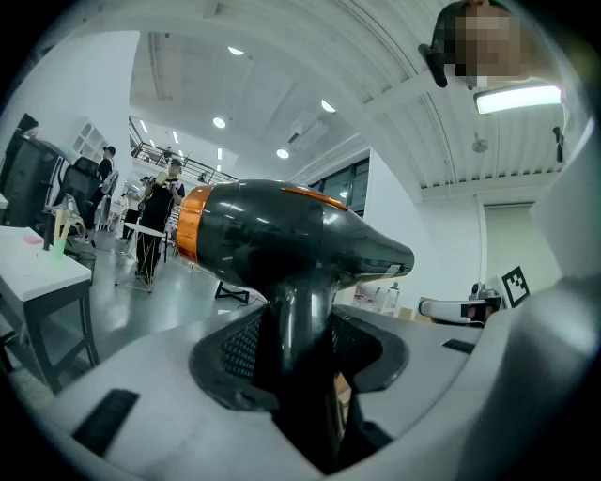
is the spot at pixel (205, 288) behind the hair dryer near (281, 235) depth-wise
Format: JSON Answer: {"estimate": true}
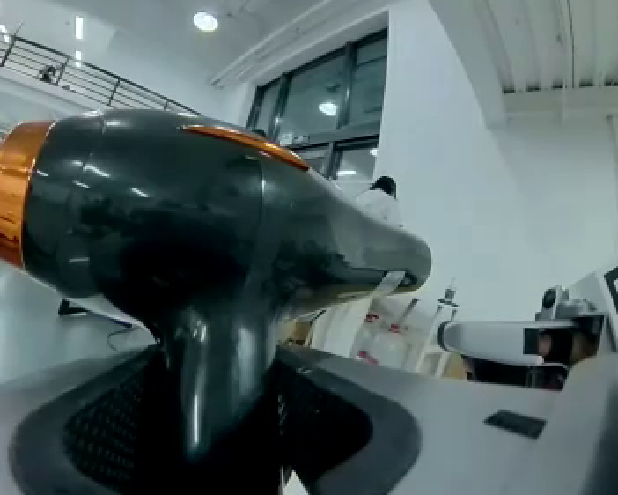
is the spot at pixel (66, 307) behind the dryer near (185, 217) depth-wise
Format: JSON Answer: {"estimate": true}
